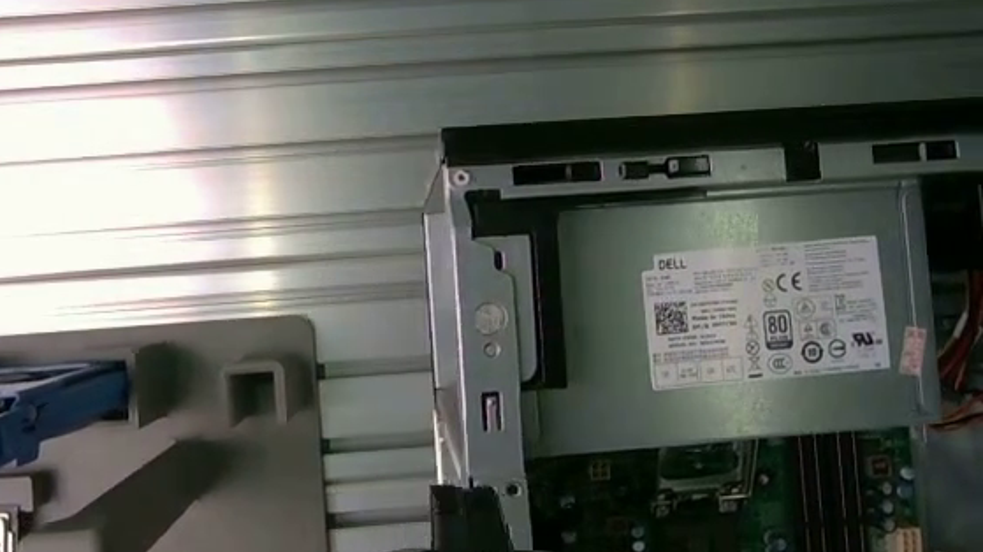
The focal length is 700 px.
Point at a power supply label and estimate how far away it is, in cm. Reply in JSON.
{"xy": [778, 310], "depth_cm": 21.9}
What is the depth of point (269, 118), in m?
0.377
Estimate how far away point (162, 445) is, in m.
0.360
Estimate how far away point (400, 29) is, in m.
0.381
